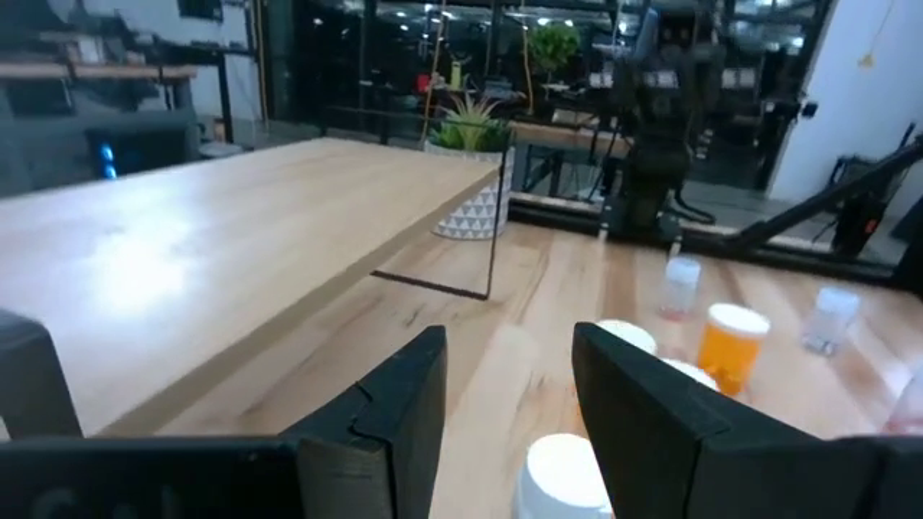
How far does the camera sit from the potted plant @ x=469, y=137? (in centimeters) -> 64.3 cm, roughly.
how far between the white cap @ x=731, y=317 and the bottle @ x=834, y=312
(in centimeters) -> They're about 16.8 cm apart.
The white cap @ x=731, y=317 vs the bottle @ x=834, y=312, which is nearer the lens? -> The white cap, by the look of it.
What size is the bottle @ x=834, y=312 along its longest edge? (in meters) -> Estimated 0.066 m.
